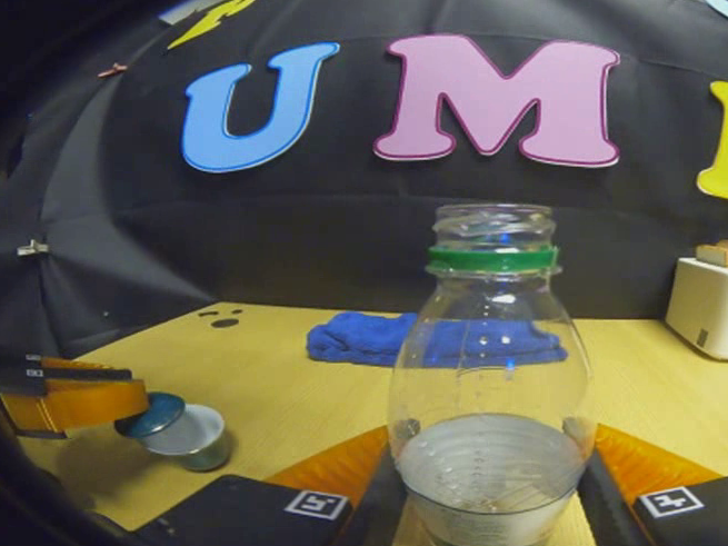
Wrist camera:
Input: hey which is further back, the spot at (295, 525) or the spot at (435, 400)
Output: spot at (435, 400)
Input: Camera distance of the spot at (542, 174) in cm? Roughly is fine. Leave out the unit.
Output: 52
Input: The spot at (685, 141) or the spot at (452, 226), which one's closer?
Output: spot at (452, 226)
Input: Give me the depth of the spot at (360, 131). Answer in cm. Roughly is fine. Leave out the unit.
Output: 60
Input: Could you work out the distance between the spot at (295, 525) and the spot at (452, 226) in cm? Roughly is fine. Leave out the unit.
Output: 9
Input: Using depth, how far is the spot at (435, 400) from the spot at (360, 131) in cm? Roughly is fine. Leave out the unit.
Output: 61
